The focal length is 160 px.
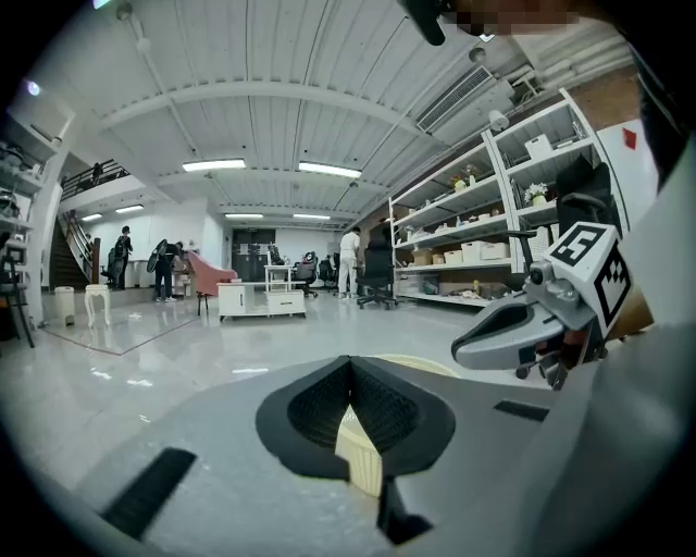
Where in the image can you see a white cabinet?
[261,300]

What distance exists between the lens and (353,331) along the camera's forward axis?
1.406 meters

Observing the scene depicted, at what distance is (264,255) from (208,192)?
2.720 metres

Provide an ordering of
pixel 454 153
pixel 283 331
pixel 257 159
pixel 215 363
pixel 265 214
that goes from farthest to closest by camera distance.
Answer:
1. pixel 265 214
2. pixel 257 159
3. pixel 454 153
4. pixel 283 331
5. pixel 215 363

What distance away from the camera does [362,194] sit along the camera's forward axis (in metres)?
4.616

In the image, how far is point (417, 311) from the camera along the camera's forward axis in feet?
6.858

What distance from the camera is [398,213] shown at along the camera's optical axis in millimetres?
3711

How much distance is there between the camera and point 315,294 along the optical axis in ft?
13.732

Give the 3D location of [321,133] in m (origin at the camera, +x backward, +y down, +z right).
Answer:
(-2.288, -2.442, -0.452)

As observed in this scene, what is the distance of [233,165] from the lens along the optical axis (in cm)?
223.5

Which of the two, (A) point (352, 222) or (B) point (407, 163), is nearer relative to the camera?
(B) point (407, 163)

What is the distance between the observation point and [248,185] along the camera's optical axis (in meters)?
3.638

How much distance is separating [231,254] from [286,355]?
5.779 meters

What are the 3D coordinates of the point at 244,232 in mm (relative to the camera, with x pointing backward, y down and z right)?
(-5263, -1557, -3728)

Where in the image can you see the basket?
[358, 450]

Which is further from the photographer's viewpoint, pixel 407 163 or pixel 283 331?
pixel 407 163

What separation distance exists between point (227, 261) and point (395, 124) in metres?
6.123

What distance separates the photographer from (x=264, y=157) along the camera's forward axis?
269.0 centimetres

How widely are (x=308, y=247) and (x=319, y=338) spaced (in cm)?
510.7
